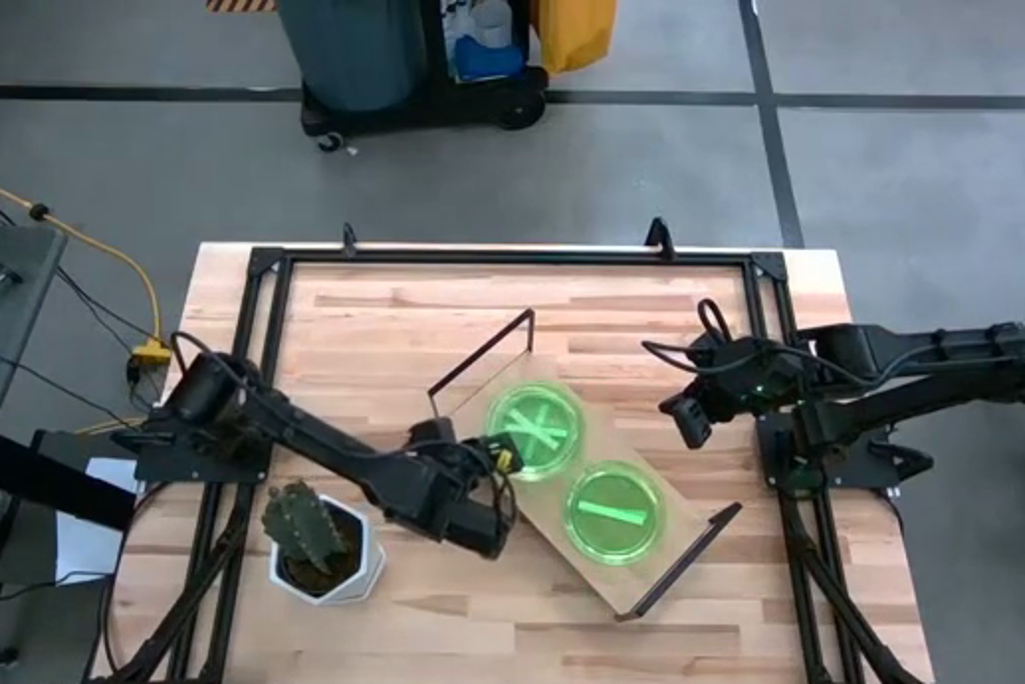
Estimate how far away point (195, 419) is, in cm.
67.4
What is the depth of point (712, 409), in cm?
78.5
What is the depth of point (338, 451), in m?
0.678
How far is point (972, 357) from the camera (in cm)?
67.7
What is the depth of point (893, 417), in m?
0.841
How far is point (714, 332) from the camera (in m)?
0.792
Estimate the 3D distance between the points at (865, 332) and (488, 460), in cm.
46.7
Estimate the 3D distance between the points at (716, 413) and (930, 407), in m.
0.281
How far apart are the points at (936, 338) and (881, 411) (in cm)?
19.4
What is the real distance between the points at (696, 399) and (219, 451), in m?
0.655
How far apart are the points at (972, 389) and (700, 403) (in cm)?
34.2
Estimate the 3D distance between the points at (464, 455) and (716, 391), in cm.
33.2
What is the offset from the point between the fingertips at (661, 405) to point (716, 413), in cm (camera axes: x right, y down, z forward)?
5.2, 0.4, -7.4
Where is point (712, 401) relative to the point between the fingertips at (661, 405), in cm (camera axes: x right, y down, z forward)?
4.3, -1.2, -8.8
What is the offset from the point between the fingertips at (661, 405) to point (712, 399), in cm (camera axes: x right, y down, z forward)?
4.2, -1.4, -8.8
